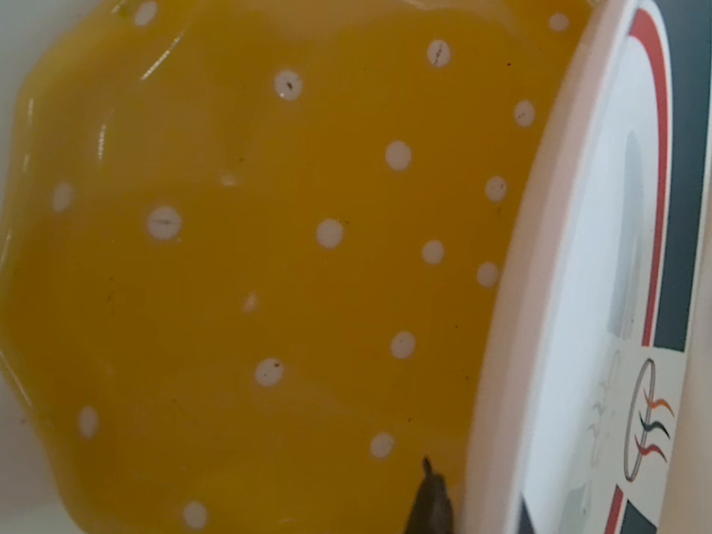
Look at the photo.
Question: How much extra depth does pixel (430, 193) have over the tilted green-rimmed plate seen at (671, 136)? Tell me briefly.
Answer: Pixel (430, 193) is farther by 0.05 meters.

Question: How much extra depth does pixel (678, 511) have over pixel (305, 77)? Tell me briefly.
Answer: Pixel (678, 511) is farther by 0.04 meters.

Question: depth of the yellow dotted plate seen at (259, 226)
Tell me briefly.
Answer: Its depth is about 0.18 meters.

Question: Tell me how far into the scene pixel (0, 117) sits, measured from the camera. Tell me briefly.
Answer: Roughly 0.17 meters from the viewpoint.

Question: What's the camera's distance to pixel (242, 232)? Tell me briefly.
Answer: 0.18 meters.

